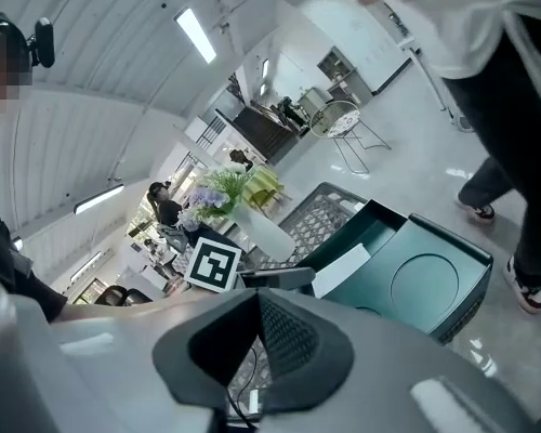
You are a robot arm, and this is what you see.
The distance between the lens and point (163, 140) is 3.167 meters.
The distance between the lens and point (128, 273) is 4.237 meters.
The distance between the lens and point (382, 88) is 2.446 meters.
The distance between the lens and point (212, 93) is 2.996 meters.
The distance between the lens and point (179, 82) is 2.154 meters.
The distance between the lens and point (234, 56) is 2.646 meters.
